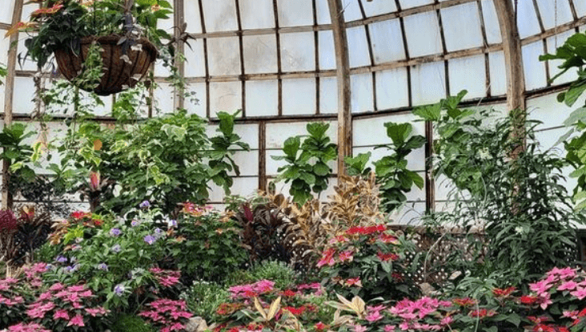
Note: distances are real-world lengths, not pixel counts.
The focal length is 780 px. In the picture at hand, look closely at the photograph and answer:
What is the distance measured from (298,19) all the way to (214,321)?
604cm

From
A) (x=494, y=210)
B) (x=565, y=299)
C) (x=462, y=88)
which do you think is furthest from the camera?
(x=462, y=88)

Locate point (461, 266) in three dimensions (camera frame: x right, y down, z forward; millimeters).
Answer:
(1322, 798, 6306)

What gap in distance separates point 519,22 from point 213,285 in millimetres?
5039

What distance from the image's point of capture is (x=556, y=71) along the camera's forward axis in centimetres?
896

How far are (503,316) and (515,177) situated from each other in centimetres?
121

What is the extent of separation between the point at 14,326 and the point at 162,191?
2.81 meters

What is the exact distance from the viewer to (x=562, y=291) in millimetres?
5153

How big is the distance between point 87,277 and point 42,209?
13.1 feet

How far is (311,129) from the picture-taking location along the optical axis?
1063 cm

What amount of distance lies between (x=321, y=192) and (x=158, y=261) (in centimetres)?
387

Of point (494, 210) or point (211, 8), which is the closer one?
point (494, 210)

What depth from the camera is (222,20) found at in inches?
445

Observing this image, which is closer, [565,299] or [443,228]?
[565,299]

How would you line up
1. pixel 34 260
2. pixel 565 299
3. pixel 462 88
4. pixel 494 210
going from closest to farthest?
pixel 565 299
pixel 494 210
pixel 34 260
pixel 462 88

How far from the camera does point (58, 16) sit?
5863 millimetres

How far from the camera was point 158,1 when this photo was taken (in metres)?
6.41

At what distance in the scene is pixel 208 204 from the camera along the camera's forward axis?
9.58 m

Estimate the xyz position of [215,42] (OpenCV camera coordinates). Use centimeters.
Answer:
(-114, -180, 1138)

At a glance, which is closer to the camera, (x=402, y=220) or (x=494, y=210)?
(x=494, y=210)

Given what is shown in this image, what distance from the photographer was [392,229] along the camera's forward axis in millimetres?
7505

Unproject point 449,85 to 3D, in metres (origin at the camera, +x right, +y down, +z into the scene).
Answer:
(2.02, -1.04, 10.48)

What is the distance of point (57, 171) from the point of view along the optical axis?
8.61m
